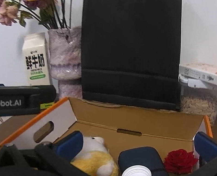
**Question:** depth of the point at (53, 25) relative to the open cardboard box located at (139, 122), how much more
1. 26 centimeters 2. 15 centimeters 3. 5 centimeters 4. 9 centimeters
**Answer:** 4

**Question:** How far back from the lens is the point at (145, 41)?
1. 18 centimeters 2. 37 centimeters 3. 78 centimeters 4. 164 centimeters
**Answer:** 2

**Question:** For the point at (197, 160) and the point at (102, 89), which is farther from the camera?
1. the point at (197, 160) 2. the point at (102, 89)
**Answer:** 2

